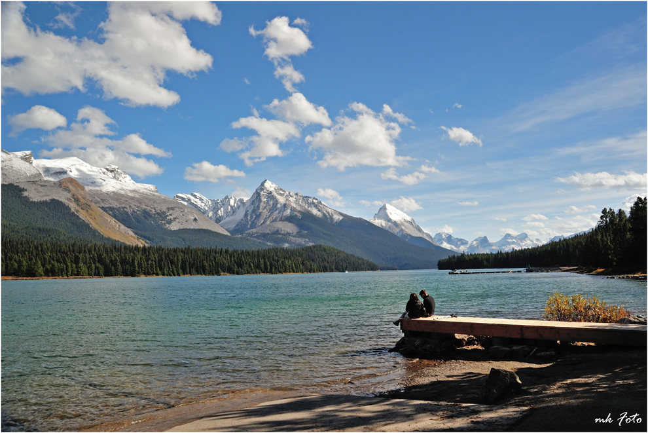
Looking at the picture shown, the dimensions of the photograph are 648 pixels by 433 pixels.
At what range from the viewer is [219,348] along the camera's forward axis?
24.4 m

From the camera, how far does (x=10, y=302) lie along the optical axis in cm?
6069

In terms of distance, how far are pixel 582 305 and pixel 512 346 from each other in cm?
881

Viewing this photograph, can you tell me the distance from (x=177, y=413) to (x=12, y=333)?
27747 millimetres

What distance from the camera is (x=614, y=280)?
247 ft

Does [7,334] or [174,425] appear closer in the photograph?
[174,425]

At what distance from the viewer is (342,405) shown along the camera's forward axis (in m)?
12.3

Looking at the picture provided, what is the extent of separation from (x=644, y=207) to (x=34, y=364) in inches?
3550

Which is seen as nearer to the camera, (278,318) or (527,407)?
(527,407)

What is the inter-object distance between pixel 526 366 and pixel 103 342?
2605 cm

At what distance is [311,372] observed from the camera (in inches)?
707

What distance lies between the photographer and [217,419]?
11719mm

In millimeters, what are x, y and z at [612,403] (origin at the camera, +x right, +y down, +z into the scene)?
(6718, 4361, 9258)

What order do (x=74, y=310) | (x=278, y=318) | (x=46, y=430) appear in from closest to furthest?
(x=46, y=430) → (x=278, y=318) → (x=74, y=310)

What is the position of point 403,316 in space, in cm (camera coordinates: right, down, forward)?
(466, 587, 2330)

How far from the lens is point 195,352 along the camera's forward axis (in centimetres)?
2331

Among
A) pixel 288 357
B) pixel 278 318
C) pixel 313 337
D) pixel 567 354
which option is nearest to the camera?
pixel 567 354

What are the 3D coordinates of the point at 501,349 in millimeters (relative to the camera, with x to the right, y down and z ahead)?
(8299, 6228, 18625)

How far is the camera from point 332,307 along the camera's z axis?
46781 mm

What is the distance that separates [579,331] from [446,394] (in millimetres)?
7905

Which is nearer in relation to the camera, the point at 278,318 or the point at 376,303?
the point at 278,318

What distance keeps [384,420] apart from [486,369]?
27.2 feet

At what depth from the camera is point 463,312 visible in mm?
36500
